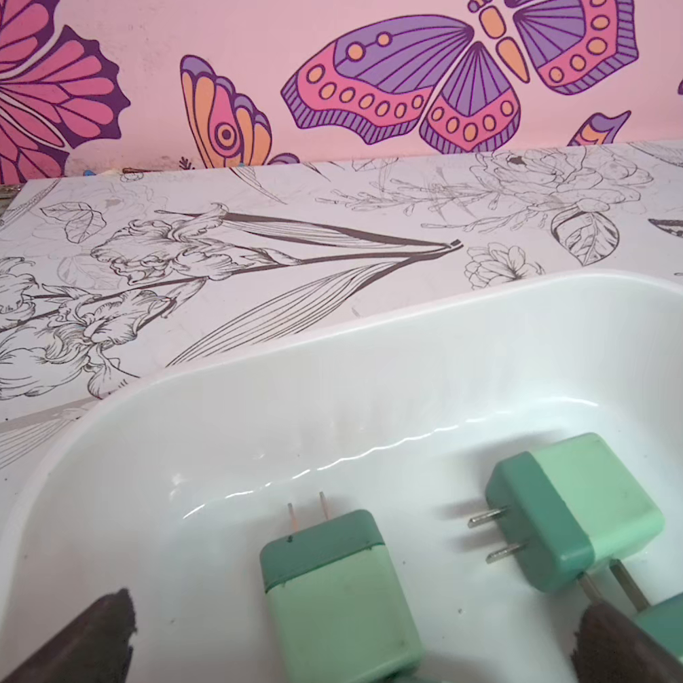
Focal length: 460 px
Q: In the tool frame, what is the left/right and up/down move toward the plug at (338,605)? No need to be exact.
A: 1 cm left, 4 cm down
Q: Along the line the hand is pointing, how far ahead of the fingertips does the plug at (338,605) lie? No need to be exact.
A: ~3 cm
